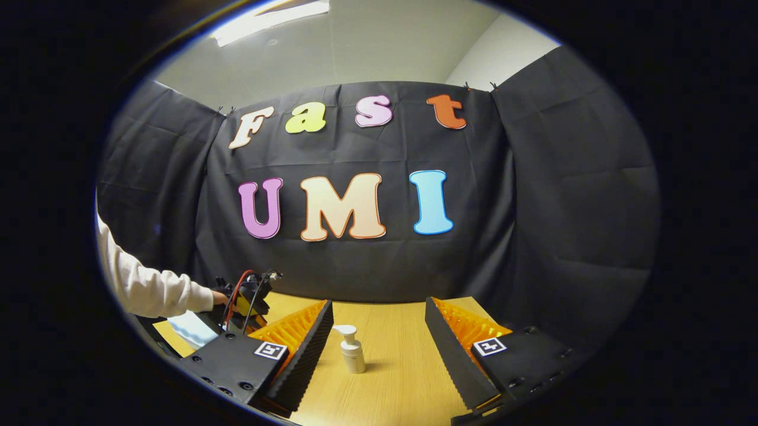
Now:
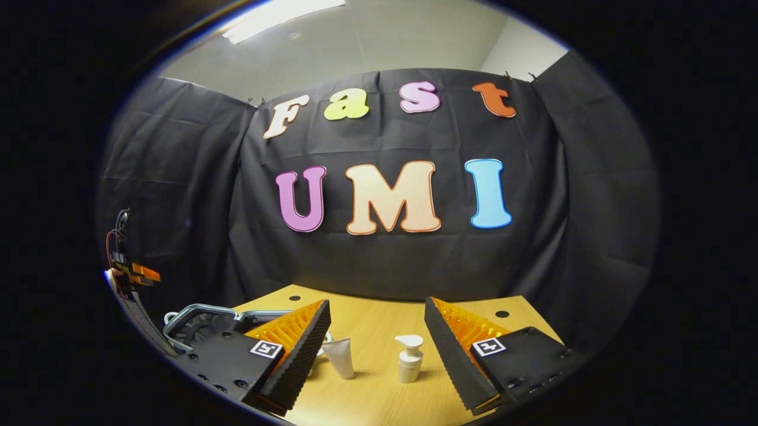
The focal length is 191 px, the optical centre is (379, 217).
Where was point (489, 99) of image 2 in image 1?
[441, 111]
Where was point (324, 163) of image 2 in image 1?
[281, 174]
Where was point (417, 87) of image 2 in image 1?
[373, 101]
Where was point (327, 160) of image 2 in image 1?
[284, 172]
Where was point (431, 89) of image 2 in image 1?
[386, 102]
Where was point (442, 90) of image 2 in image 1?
[396, 104]
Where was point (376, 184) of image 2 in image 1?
[327, 195]
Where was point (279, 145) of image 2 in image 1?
[243, 156]
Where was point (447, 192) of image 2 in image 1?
[392, 201]
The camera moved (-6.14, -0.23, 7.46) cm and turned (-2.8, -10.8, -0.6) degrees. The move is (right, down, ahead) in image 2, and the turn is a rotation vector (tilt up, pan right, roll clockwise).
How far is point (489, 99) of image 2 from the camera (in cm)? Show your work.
Match in image 1: (441, 111)
Lens distortion: too large to triangulate
Depth ≈ 68.7 cm
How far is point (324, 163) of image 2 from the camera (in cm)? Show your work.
Match in image 1: (281, 174)
Lens distortion: too large to triangulate
Depth ≈ 80.9 cm
